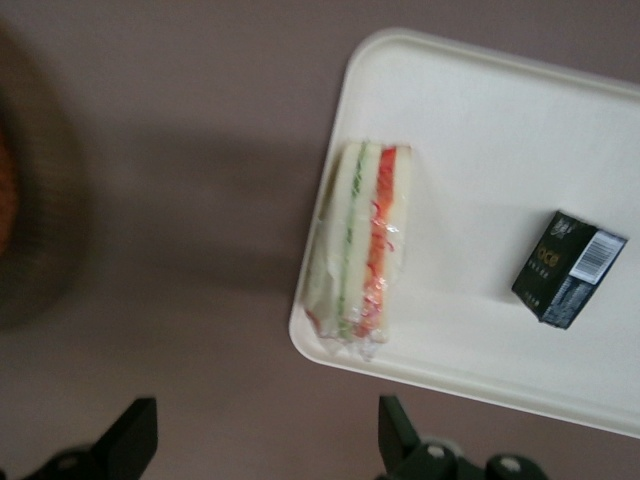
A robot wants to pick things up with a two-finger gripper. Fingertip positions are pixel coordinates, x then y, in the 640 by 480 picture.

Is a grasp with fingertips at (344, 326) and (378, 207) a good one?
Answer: No

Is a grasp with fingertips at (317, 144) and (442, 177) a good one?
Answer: No

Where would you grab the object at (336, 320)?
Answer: [[296, 256], [424, 283]]

